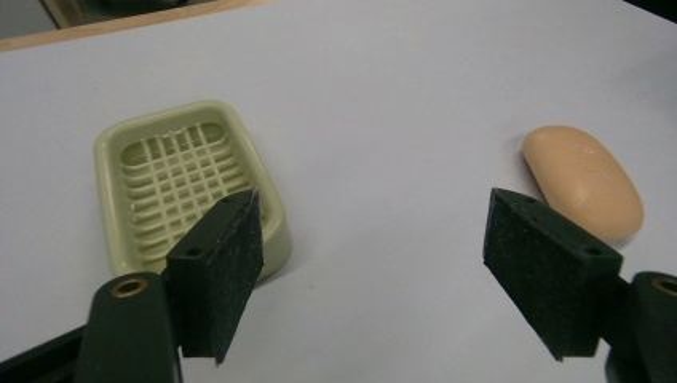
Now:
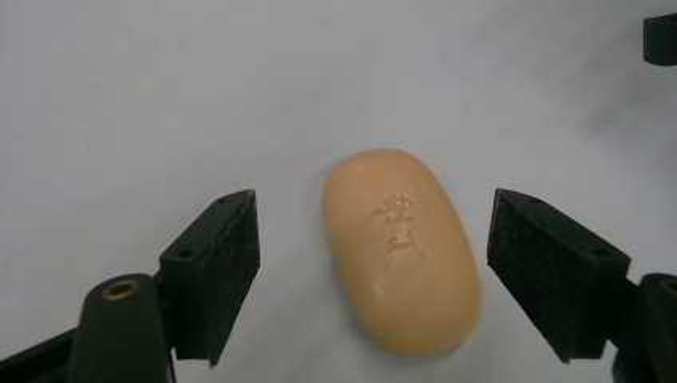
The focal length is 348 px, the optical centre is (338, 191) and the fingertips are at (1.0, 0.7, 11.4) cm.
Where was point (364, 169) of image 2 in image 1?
[553, 135]
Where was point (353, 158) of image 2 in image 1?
[541, 129]
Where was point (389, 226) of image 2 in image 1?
[581, 160]
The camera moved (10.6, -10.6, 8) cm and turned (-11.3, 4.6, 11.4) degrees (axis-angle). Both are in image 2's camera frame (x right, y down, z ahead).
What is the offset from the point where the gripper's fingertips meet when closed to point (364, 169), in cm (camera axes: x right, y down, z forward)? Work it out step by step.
Match in image 1: (553, 135)
Lens distortion: small
Corrected for the turn = (553, 135) rotated by (11.3, -4.6, -11.4) degrees = (506, 25)
Shift in y = 25 − 169 = -144 px
Pixels from centre = 25 − 191 = -166 px
Depth = (focal length × move down − pixels from centre × move ahead) / shift = (348 × (-10.6) − (-166) × 8) / (-144) = (-3688.8 − (-1328)) / (-144) = -2360.8 / (-144) = 16.4 cm
Right of the camera = (x − centre x) × depth / focal length = (364 − 338) × 16.4 / 348 = 1.2 cm
Down from the camera = (y − centre y) × depth / focal length = (169 − 191) × 16.4 / 348 = -1.0 cm
Offset = (right, down, depth) − fingertips = (1.2, -1.0, 16.4) − (1.0, 0.7, 11.4) = (0.2, -1.7, 5.0) cm
Would the fingertips close on that exact spot? no
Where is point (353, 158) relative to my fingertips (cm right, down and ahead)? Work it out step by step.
Match in image 1: (541, 129)
Lens distortion: small
Corrected for the turn = (541, 129) rotated by (11.3, -4.6, -11.4) degrees = (494, 21)
Shift in x = 494 − 353 = 141 px
Pixels from centre = 494 − 338 = 156 px
Depth = (focal length × move right − pixels from centre × move ahead) / shift = (348 × 10.6 − 156 × 8) / 141 = (3688.8 − 1248) / 141 = 2440.8 / 141 = 17.3 cm
Right of the camera = (x − centre x) × depth / focal length = (353 − 338) × 17.3 / 348 = 0.7 cm
Down from the camera = (y − centre y) × depth / focal length = (158 − 191) × 17.3 / 348 = -1.6 cm
Offset = (right, down, depth) − fingertips = (0.7, -1.6, 17.3) − (1.0, 0.7, 11.4) = (-0.3, -2.3, 5.9) cm
Would the fingertips close on that exact spot? no
